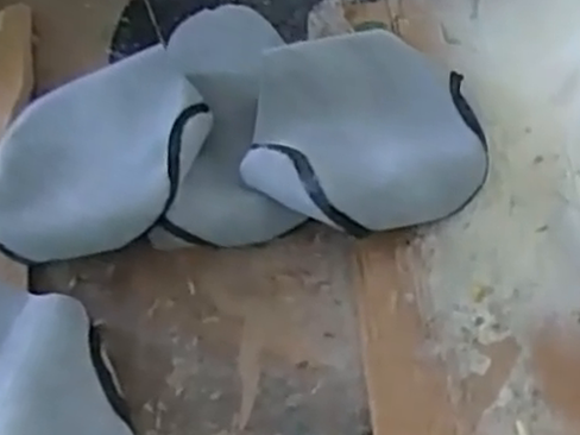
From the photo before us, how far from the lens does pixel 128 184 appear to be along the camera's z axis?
2.499 feet

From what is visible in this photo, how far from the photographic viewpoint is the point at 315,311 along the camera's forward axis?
753mm

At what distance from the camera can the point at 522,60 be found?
814 millimetres

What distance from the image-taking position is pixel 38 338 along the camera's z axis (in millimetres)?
743

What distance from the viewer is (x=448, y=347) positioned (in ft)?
2.278

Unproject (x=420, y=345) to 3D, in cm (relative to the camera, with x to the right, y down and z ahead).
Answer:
(11.1, 10.8, 70.3)

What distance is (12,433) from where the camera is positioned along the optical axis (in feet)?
2.264

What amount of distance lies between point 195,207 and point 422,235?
20.0 centimetres

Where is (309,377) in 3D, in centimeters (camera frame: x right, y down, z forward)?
(1.9, 13.7, 72.6)

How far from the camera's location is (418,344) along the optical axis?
0.703m

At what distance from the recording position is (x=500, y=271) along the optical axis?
718 millimetres

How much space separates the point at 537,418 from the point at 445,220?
19.4 cm

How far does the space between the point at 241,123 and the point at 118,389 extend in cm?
26.5

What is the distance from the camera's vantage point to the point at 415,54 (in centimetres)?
83.4

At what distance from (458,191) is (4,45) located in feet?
1.663

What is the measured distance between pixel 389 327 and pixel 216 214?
0.581 ft

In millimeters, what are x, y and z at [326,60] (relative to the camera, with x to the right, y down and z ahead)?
(37, -152, 820)

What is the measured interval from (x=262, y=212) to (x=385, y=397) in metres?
0.195
